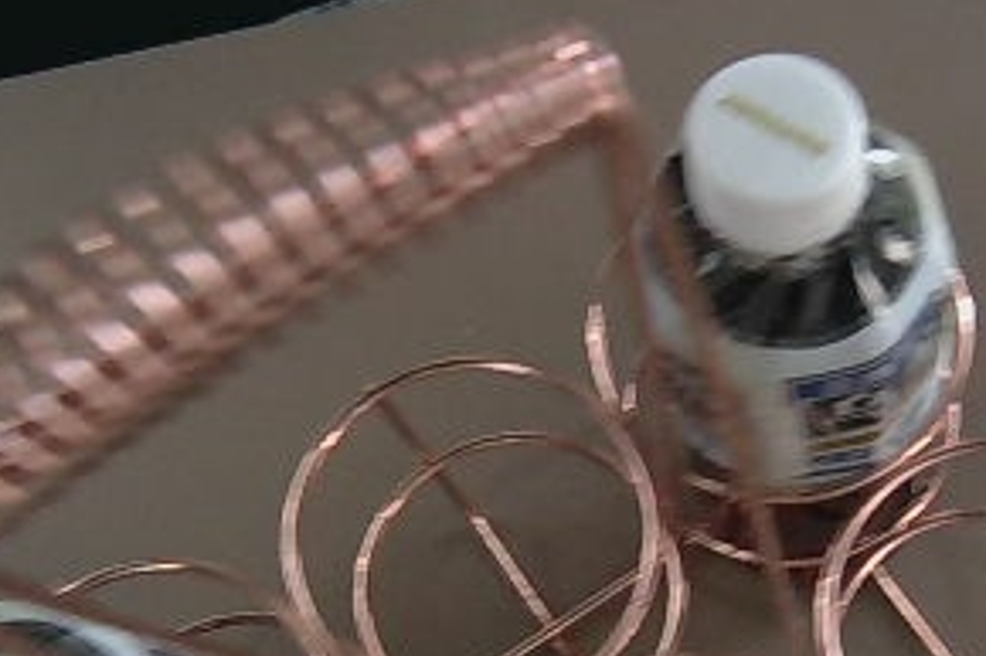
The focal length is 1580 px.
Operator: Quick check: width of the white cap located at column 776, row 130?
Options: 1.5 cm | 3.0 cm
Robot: 3.0 cm
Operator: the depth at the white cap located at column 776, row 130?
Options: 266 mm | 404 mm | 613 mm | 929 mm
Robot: 266 mm
